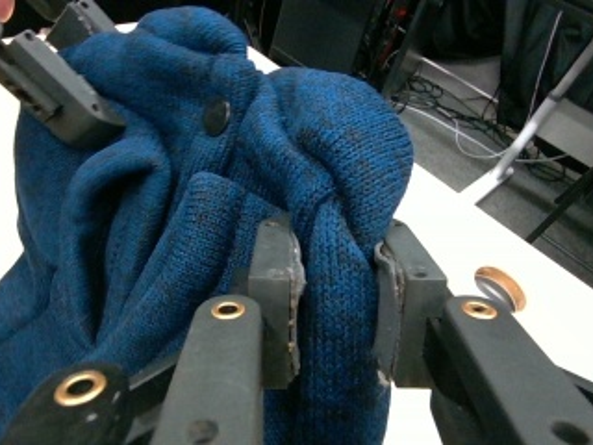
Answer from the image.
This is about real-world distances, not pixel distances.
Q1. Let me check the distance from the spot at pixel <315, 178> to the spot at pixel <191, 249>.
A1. 3.3 cm.

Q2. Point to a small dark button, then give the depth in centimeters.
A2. <214, 115>, 12.4 cm

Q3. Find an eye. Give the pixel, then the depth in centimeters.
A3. I can't find the eye in this picture.

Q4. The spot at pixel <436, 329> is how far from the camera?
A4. 7.0 cm.

